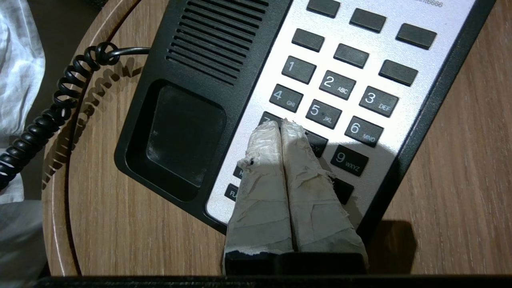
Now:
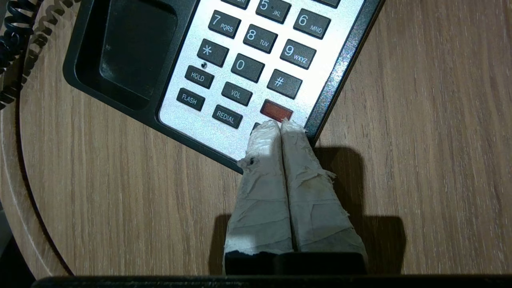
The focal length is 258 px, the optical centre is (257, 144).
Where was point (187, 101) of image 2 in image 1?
[234, 197]
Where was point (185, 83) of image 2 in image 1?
[234, 179]
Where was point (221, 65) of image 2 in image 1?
hidden
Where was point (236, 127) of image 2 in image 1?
hidden
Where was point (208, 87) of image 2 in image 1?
hidden
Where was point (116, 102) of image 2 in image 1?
[163, 188]
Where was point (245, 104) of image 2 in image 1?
hidden
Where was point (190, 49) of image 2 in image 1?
[239, 148]
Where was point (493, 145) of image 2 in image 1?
out of view
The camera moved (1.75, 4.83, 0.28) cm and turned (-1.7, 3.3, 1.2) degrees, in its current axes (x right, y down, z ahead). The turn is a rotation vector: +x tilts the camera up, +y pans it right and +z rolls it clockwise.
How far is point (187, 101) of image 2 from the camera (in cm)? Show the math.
Same point in image 1: (234, 197)
Lens distortion: small
Corrected for the turn = (234, 197) rotated by (1.7, -3.3, -1.2) degrees = (220, 190)
Disparity in y = 190 - 101 = 89 px
Pixels from centre = 190 - 144 = 46 px
Depth = (focal length * move down - pixels from centre * move ahead) / disparity = (258 * 4.83 - 46 * 0.28) / 89 = (1246.14 - 12.88) / 89 = 1233.26 / 89 = 13.9 cm
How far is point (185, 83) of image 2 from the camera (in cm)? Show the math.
Same point in image 1: (234, 179)
Lens distortion: small
Corrected for the turn = (234, 179) rotated by (1.7, -3.3, -1.2) degrees = (220, 172)
Disparity in y = 172 - 83 = 89 px
Pixels from centre = 172 - 144 = 28 px
Depth = (focal length * move down - pixels from centre * move ahead) / disparity = (258 * 4.83 - 28 * 0.28) / 89 = (1246.14 - 7.84) / 89 = 1238.3 / 89 = 13.9 cm
